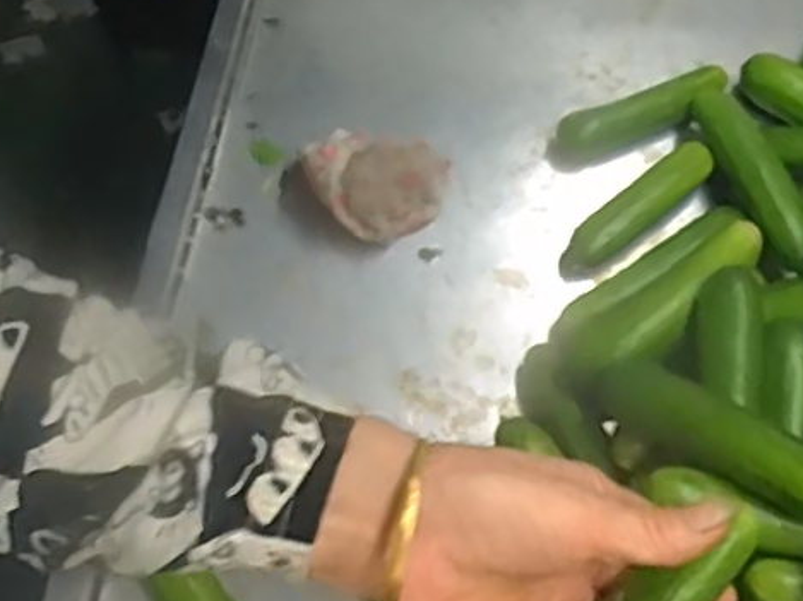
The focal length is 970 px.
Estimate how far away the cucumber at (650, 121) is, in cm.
62.7
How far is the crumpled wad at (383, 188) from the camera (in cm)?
59.0
